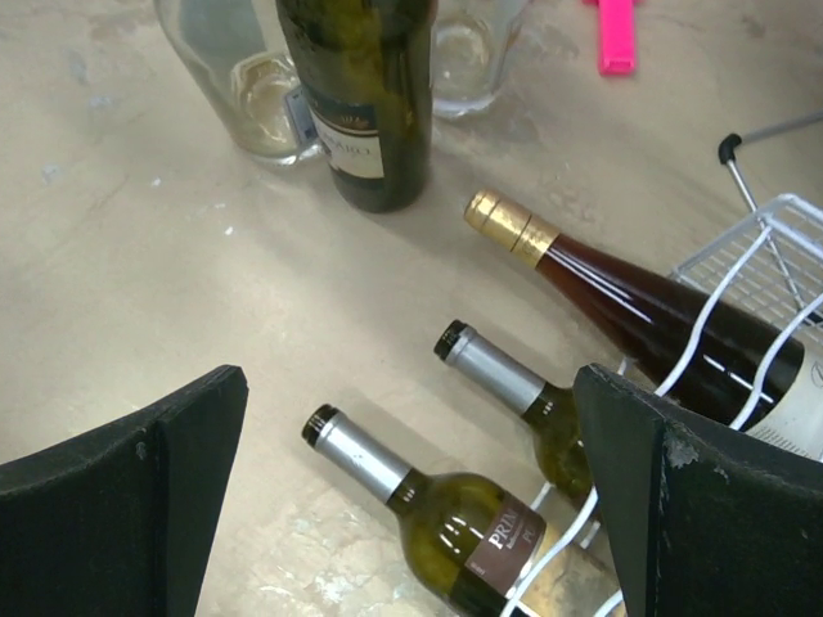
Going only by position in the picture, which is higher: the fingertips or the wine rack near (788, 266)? The wine rack near (788, 266) is higher in the picture.
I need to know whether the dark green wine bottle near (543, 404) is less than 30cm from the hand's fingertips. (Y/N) Y.
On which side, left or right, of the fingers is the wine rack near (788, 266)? Going by the photo, right.
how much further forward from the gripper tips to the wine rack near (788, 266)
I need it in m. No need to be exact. Roughly 0.20m ahead of the tips.
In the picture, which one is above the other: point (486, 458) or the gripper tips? In the picture, the gripper tips are above point (486, 458).
